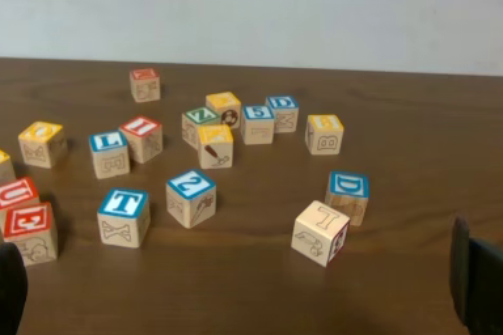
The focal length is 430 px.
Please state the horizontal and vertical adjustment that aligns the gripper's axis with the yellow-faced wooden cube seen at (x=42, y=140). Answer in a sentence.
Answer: It's 17.4 cm to the left and 9.7 cm down.
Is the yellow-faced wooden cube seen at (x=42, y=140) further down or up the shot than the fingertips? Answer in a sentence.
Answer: In the shot, the yellow-faced wooden cube seen at (x=42, y=140) appears further up.
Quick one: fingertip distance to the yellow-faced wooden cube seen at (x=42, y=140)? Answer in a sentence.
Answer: I estimate 33.4 cm.
